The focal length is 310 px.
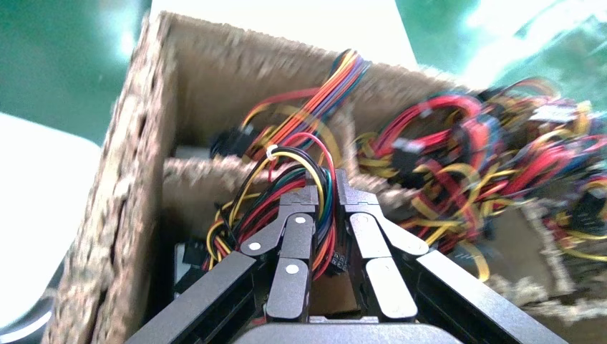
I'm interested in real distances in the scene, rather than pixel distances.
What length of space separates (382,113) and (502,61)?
2.29m

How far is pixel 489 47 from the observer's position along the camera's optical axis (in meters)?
2.10

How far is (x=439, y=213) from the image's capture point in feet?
0.69

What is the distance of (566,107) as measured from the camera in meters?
0.24

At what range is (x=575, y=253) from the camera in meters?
0.25

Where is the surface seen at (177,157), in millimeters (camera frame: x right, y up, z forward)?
(-111, 16, 272)

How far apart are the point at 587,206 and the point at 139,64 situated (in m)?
0.33

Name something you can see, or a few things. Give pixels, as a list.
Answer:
- power supply (290, 168)

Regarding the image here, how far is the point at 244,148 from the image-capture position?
216 mm

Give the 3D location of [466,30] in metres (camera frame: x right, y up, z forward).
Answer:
(1.094, 0.984, 2.103)

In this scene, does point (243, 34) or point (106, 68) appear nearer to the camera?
point (243, 34)

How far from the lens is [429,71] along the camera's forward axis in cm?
25.4

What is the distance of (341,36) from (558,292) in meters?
0.59

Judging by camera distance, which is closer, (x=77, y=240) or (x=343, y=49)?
(x=77, y=240)

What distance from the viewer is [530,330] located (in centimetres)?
6.9

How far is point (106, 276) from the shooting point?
0.390 feet

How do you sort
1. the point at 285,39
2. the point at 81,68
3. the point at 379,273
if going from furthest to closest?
1. the point at 81,68
2. the point at 285,39
3. the point at 379,273

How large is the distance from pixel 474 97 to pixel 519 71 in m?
2.32
